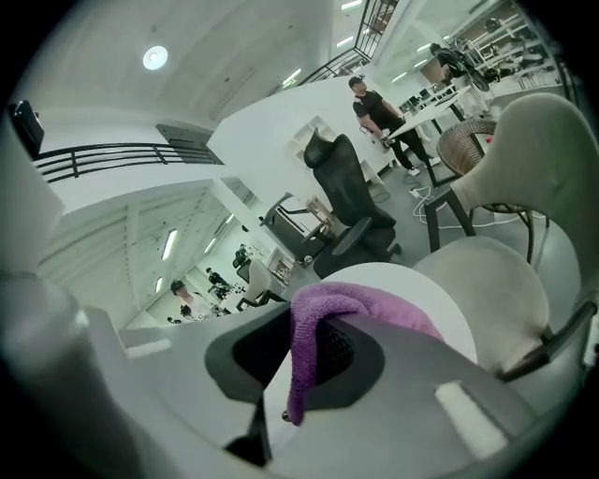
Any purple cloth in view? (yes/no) Yes.
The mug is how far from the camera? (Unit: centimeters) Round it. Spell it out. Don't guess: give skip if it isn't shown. skip
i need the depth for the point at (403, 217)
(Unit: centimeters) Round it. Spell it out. One hundred thirty-five centimetres.
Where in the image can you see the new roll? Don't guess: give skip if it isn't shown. skip
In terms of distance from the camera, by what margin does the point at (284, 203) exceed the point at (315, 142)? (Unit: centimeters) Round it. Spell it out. One hundred twenty-eight centimetres.
